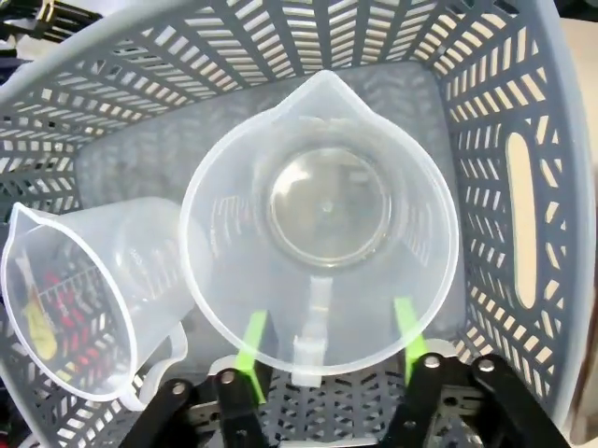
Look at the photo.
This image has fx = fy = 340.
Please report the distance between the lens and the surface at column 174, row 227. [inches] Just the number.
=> 7.7
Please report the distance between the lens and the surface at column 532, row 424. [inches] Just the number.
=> 2.5
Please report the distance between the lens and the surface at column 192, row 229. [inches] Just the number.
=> 4.4
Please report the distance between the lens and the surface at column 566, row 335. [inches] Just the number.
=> 4.0
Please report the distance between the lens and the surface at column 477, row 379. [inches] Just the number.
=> 3.4
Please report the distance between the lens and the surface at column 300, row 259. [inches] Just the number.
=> 8.2
